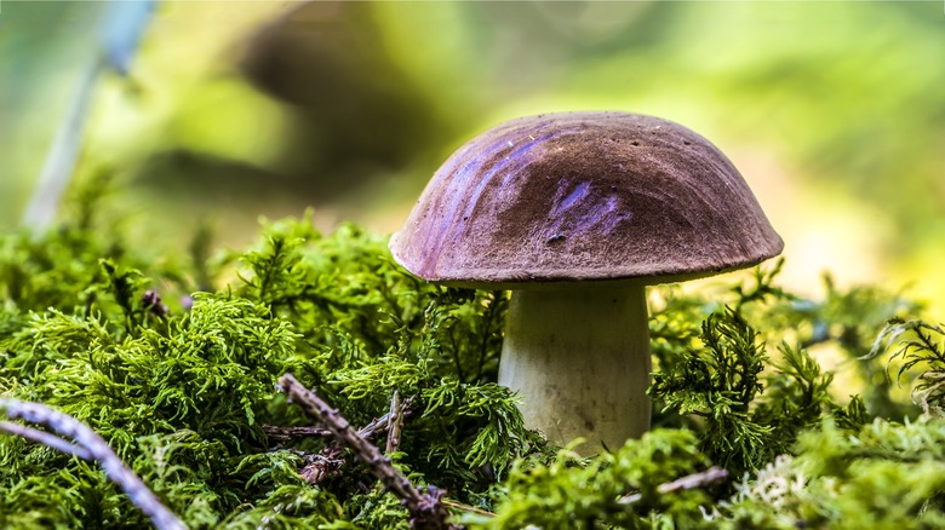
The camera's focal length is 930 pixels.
1. What's the 3D distance the white mushroom stem at (580, 363) to the dry twig at (683, 484) (millimeters)? Just the number.
67
2. Quick one: depth of the mushroom cap at (583, 207) (millimeters)? Just the number.
189
3. Tell me how far into the scene the dry twig at (683, 484) sits, measured from the camera. Answer in millimeters. Just the number.
153
